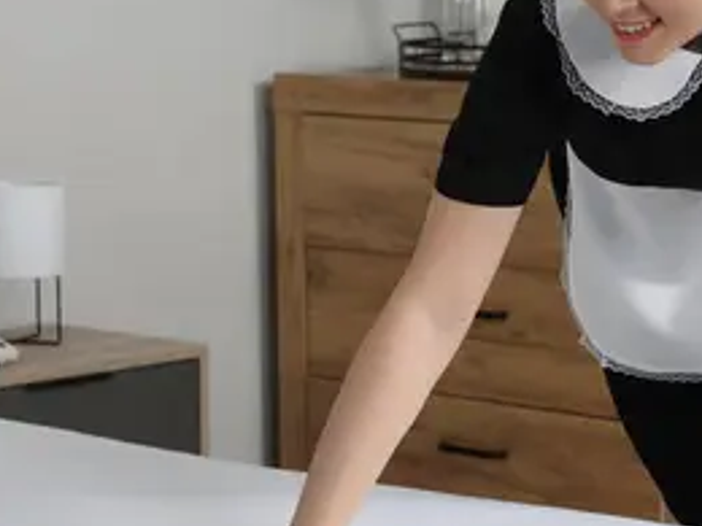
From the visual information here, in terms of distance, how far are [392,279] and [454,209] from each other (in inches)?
85.9

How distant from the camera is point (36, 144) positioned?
427 centimetres

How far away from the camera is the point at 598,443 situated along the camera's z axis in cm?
421

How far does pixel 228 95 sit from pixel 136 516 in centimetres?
216

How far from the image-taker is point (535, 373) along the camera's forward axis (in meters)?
4.27

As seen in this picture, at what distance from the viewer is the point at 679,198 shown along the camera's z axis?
2.43 m

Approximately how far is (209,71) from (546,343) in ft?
2.62

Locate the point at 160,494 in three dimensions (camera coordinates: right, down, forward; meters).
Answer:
(-0.19, 0.23, 2.59)

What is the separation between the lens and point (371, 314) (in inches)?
176

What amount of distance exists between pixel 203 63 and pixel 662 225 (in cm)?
216

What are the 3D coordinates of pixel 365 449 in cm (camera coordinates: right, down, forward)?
(1, 16, 214)

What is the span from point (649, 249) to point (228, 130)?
2.17 m

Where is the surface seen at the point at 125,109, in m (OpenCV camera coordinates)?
(-0.39, -0.26, 4.41)

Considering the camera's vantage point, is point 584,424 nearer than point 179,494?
No

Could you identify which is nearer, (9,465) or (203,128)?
(9,465)

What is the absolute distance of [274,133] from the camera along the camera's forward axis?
15.2 feet

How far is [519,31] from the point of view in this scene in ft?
7.59

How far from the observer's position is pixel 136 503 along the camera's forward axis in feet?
8.36

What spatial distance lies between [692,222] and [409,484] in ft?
6.69

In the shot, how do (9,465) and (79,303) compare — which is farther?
(79,303)

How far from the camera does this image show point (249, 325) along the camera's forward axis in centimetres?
467
